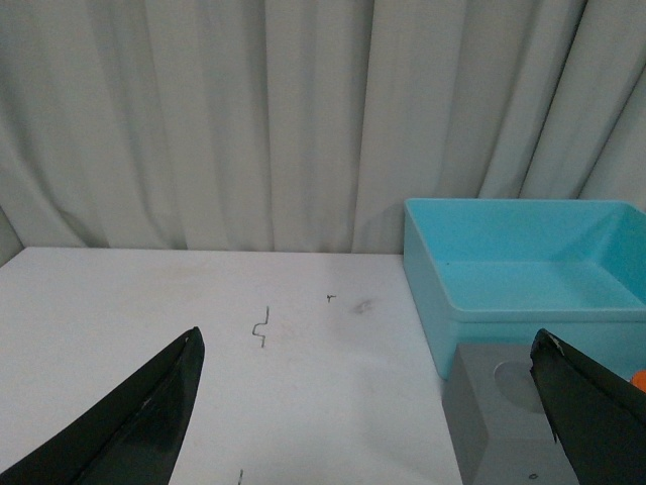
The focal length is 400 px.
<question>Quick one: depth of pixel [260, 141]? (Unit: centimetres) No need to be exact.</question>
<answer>52 centimetres</answer>
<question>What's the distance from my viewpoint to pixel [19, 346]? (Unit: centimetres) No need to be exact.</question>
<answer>46 centimetres</answer>
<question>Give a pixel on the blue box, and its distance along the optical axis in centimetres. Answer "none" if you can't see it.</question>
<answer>[525, 273], 58 centimetres</answer>
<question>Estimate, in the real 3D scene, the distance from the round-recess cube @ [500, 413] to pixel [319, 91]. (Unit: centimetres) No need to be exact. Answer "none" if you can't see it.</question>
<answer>38 centimetres</answer>
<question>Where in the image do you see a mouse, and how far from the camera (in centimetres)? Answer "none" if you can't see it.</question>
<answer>none</answer>
